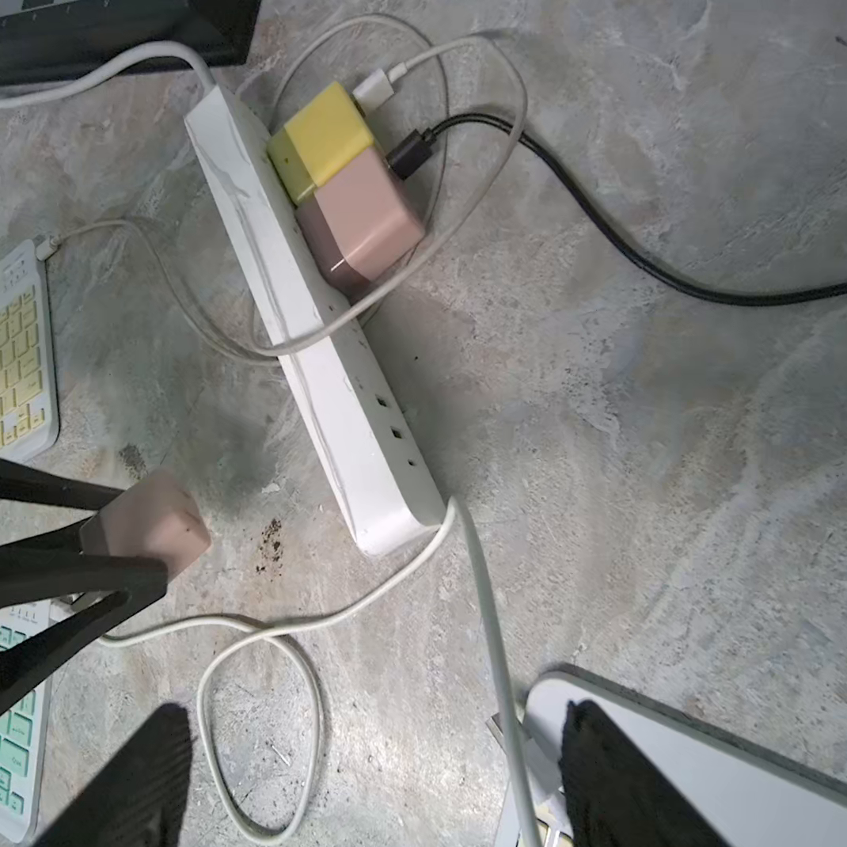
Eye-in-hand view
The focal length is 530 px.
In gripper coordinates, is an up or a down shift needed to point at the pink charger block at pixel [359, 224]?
Up.
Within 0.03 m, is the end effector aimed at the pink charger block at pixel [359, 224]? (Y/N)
N.
